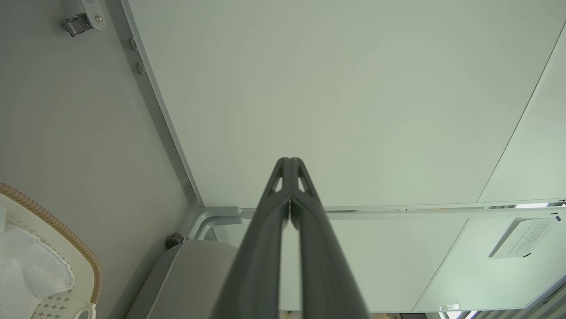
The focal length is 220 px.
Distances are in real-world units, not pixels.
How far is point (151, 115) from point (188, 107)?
0.155 meters

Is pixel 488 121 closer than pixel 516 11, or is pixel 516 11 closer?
pixel 516 11

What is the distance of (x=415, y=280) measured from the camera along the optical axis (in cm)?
111.0

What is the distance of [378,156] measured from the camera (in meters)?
0.739

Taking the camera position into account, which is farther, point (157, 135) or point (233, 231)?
point (233, 231)

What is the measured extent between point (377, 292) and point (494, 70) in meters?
1.223

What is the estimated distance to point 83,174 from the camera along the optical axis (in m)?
0.485

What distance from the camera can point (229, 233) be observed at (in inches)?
40.70

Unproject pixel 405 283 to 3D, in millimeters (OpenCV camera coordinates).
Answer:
(660, 712, 1134)

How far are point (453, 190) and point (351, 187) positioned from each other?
0.386 meters

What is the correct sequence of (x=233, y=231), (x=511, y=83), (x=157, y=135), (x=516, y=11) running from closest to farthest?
(x=516, y=11), (x=511, y=83), (x=157, y=135), (x=233, y=231)

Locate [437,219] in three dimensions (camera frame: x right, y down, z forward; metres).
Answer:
(0.634, 0.280, 0.864)

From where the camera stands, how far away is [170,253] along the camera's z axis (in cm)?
67.3

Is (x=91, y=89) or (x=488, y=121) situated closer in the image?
(x=91, y=89)

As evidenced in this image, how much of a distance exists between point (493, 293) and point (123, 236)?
5.956 feet

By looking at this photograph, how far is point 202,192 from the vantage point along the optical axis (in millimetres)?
885

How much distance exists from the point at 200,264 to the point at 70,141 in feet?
1.497

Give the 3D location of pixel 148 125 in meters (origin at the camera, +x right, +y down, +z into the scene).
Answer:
(-0.448, -0.089, 0.706)

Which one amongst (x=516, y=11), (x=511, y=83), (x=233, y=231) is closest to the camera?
(x=516, y=11)

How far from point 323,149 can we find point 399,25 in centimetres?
39.8

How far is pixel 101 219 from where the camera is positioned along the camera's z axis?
1.719 ft

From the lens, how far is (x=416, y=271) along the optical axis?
1.068 m

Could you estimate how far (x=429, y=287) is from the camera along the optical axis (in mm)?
1122
